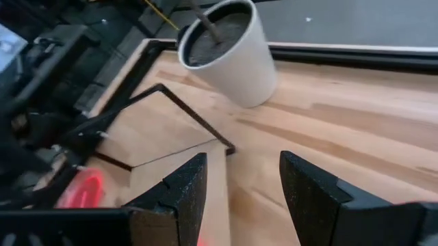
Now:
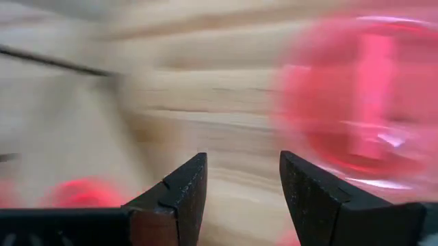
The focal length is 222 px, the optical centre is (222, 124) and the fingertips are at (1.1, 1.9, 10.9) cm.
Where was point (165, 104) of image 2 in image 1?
[262, 188]
